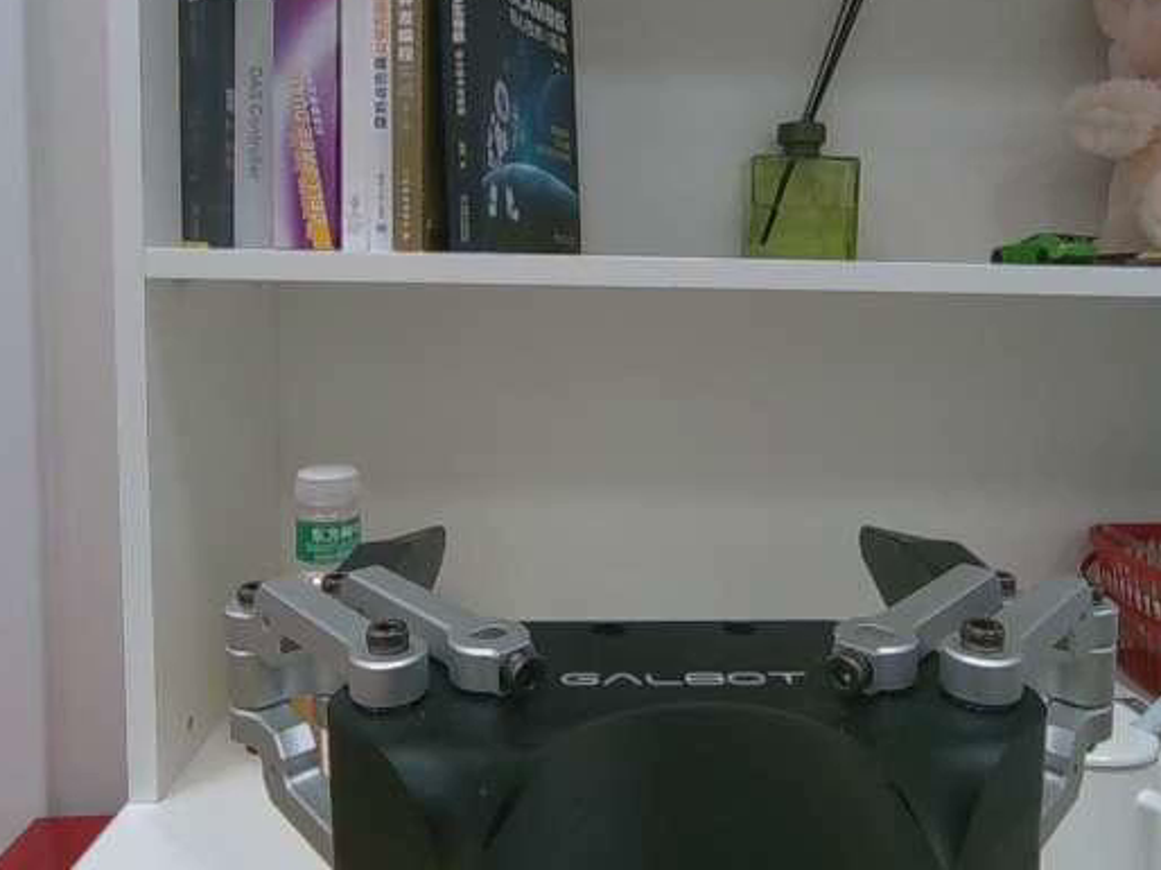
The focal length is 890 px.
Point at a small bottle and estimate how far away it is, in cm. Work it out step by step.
Location: (326, 486)
Opposite edges: (294, 524), (360, 524)
Size in the image = 360 - 294 = 66 px
Real size ~ 4.1 cm
Distance = focal length * real size / size in the image = 890 * 4.1 / 66 = 55.3 cm
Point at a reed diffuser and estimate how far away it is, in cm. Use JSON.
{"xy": [802, 193], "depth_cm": 73.2}
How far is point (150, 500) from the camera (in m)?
0.532
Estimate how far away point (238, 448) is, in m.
0.674
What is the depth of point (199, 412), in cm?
60.1
